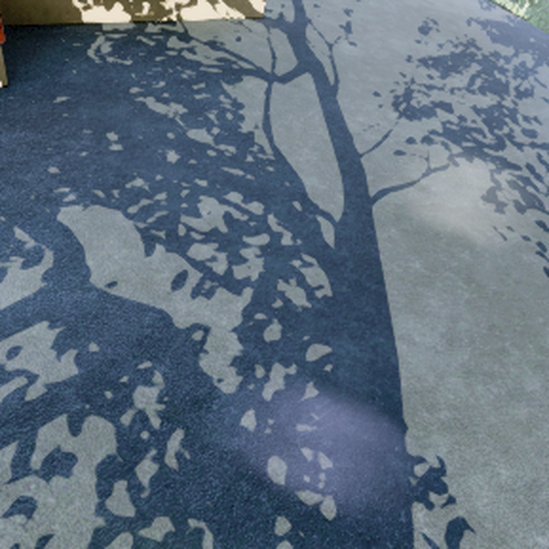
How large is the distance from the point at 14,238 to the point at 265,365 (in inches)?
69.0

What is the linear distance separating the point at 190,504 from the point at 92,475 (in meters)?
0.46

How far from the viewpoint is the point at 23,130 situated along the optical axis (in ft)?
16.5

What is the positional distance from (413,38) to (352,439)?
637 cm

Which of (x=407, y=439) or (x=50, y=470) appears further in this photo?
(x=407, y=439)

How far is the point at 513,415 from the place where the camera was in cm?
336

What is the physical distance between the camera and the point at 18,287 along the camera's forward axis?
3800mm

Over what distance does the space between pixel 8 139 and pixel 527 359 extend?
3976 mm

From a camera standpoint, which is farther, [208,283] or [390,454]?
[208,283]

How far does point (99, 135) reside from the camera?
5.12m

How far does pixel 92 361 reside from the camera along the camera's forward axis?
3.44 meters

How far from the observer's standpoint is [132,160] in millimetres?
4916

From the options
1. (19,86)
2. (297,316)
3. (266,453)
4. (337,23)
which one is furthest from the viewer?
(337,23)

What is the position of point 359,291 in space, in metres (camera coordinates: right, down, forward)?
(0.60, 0.12, 4.06)

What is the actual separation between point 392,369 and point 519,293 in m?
1.36

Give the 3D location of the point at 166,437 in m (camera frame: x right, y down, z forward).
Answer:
(-0.49, 0.81, 3.11)

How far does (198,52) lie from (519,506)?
17.6 feet

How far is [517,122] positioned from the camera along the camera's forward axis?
6.49 meters

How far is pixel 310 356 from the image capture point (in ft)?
11.8

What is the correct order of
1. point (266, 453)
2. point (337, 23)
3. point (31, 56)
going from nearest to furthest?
point (266, 453), point (31, 56), point (337, 23)

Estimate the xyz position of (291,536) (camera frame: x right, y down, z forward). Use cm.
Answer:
(9, 120, 275)

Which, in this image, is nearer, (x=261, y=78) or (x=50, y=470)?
(x=50, y=470)

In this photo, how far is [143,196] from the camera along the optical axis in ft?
15.1
